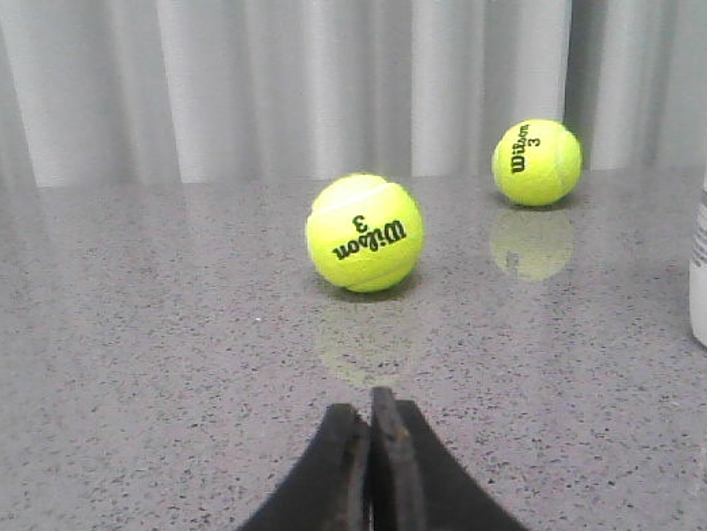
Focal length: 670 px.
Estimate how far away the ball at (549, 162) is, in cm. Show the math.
True span ≈ 6.6 cm
Edges: (492, 162), (581, 162)
Span in pixels = 581 − 492 = 89 px
Distance = focal length × true span / span in pixels = 670 × 6.6 / 89 = 49.7 cm
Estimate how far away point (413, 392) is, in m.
0.285
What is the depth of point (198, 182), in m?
0.653
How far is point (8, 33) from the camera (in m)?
0.586
